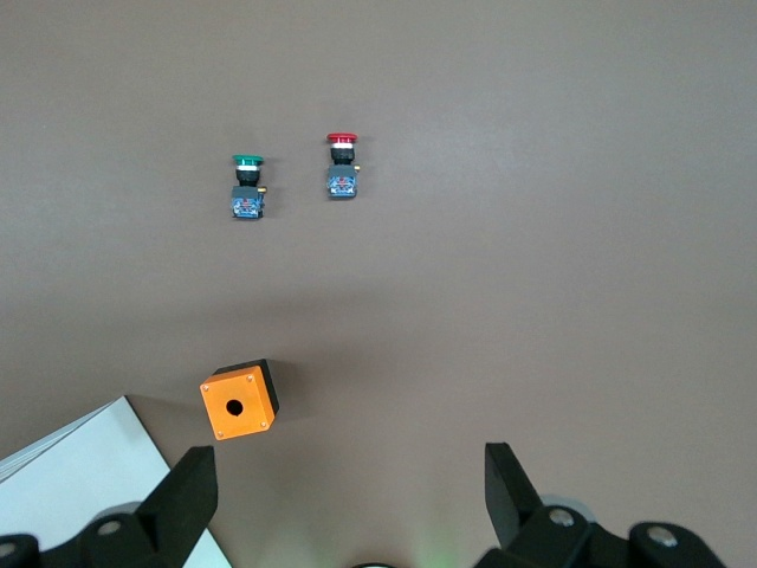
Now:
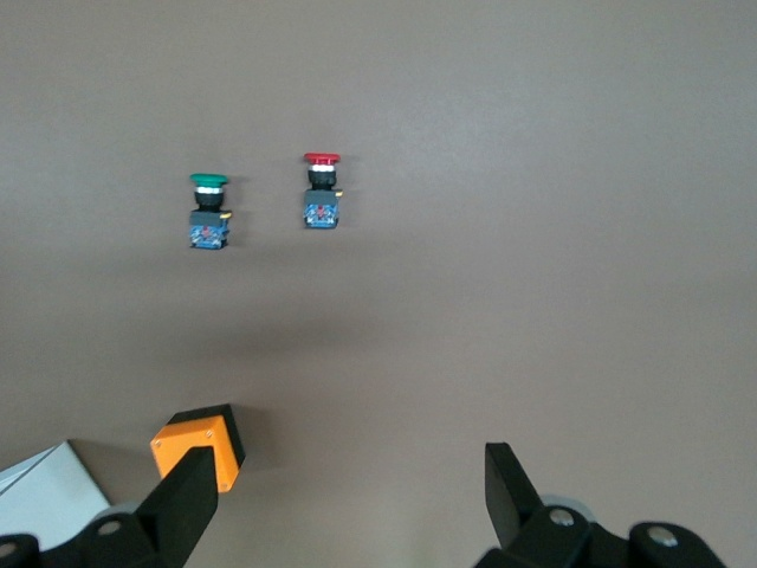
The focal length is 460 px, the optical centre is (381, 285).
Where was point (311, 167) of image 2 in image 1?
[333, 145]
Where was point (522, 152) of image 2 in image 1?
[512, 128]
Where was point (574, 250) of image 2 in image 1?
[562, 211]
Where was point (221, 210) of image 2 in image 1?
[258, 185]
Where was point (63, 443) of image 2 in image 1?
[120, 398]
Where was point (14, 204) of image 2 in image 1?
[85, 187]
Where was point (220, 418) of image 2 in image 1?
[258, 367]
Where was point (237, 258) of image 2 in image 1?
[271, 227]
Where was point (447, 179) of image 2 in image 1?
[449, 153]
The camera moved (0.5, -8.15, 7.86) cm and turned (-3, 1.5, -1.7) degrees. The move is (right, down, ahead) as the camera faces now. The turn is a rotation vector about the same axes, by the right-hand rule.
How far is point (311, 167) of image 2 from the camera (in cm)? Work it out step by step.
Match in image 1: (333, 145)
Lens distortion: small
Without the rotation = (333, 145) rotated by (3, -1.5, 1.7) degrees = (324, 116)
Parallax in y = 116 − 167 = -51 px
Pixels from centre = 116 − 285 = -169 px
Depth = (focal length × move down − pixels from centre × move ahead) ÷ parallax = (460 × (-8.15) − (-169) × 7.86) ÷ (-51) = (-3749 − (-1328.34)) ÷ (-51) = -2420.66 ÷ (-51) = 47.5 cm
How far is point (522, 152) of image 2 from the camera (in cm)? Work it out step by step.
Match in image 1: (512, 128)
Lens distortion: small
Without the rotation = (512, 128) rotated by (3, -1.5, 1.7) degrees = (506, 106)
Parallax in y = 106 − 152 = -46 px
Pixels from centre = 106 − 285 = -179 px
Depth = (focal length × move down − pixels from centre × move ahead) ÷ parallax = (460 × (-8.15) − (-179) × 7.86) ÷ (-46) = (-3749 − (-1406.94)) ÷ (-46) = -2342.06 ÷ (-46) = 50.9 cm
